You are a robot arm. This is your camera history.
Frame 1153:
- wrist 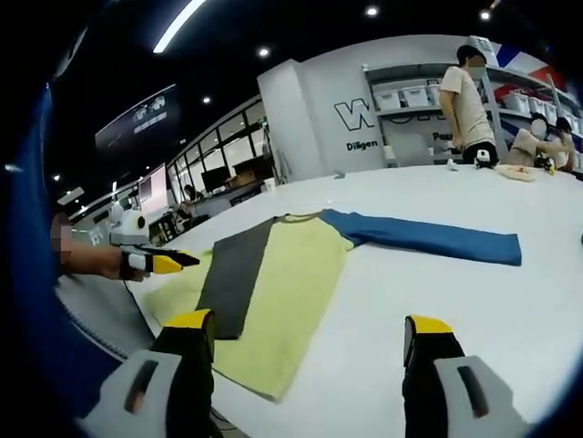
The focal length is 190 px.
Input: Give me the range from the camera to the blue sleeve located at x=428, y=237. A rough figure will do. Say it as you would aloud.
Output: Twenty-five centimetres.
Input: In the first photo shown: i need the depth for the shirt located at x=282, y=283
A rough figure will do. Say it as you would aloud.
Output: Twenty-seven centimetres.
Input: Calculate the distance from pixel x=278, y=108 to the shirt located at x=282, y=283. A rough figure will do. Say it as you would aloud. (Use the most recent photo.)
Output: Three hundred six centimetres.
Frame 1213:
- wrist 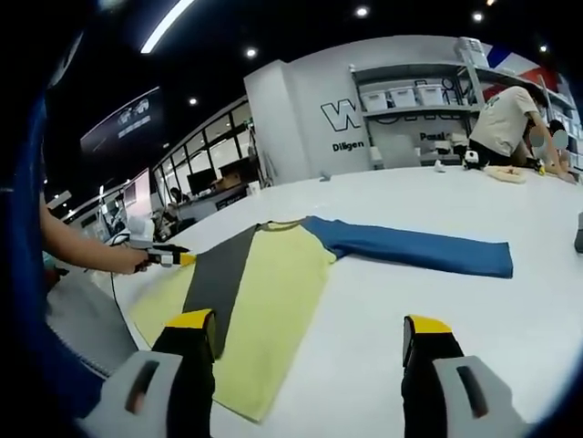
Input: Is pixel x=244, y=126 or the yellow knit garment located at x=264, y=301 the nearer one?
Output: The yellow knit garment located at x=264, y=301.
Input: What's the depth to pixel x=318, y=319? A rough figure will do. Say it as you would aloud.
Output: Twenty centimetres.
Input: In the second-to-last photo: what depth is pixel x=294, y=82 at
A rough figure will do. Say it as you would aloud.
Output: Two hundred twenty-seven centimetres.
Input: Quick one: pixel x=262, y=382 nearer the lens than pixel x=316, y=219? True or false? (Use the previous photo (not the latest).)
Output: True.
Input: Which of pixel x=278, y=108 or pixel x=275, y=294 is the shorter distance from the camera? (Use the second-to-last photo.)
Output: Pixel x=275, y=294.
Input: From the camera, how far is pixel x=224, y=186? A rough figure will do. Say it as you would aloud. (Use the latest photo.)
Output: Two hundred forty-five centimetres.
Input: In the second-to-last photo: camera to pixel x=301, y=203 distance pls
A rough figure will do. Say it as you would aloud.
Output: Seventy-one centimetres.
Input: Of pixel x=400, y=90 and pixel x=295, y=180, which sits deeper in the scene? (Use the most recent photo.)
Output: Pixel x=295, y=180.
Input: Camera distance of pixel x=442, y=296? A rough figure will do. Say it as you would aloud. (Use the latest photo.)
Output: Seventeen centimetres.
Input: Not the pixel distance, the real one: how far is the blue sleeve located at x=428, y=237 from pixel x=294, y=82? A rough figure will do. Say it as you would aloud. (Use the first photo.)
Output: Three hundred one centimetres.
